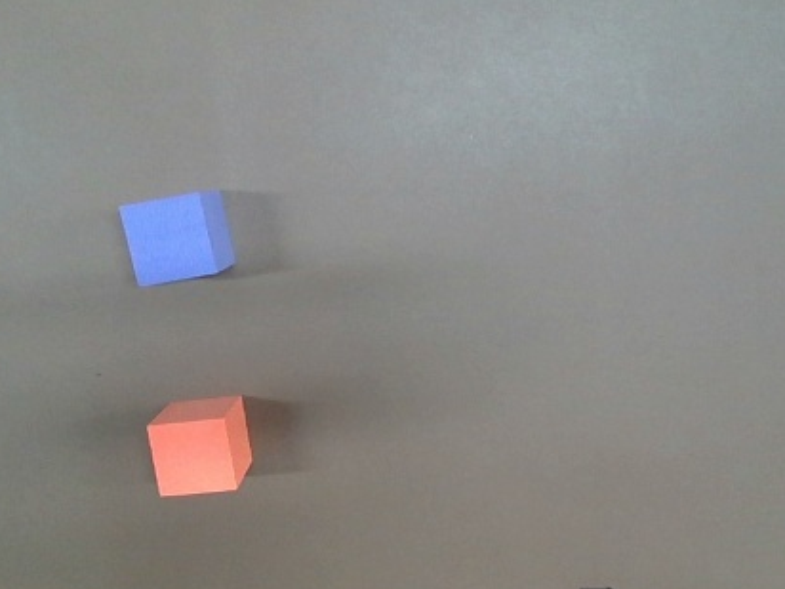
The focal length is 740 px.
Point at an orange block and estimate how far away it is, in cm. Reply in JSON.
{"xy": [201, 437], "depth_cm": 57.7}
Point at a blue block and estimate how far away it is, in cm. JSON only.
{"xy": [180, 241], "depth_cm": 53.0}
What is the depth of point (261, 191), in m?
0.585
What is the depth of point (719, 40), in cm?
55.6
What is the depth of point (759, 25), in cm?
55.3
